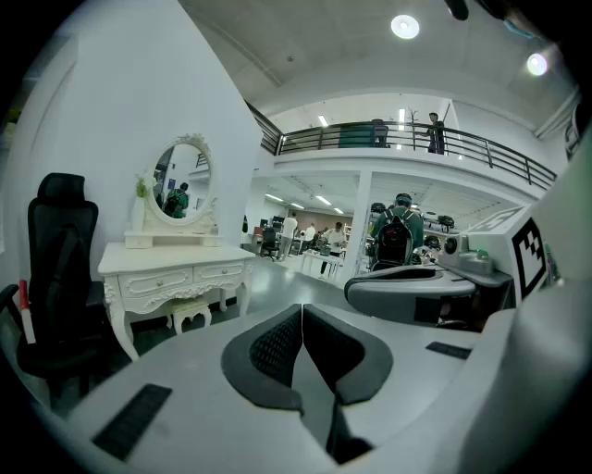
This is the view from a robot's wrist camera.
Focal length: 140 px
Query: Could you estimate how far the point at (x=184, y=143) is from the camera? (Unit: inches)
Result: 28.5 inches
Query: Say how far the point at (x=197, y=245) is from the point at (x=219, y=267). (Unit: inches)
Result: 12.6 inches
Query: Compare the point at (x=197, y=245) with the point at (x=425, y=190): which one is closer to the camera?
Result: the point at (x=197, y=245)
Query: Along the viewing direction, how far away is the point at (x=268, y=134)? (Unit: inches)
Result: 129.8 inches
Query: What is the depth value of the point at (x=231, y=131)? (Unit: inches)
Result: 41.7 inches
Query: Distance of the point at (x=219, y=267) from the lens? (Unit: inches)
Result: 32.5 inches
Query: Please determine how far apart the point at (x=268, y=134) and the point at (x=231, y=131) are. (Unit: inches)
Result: 113.7 inches
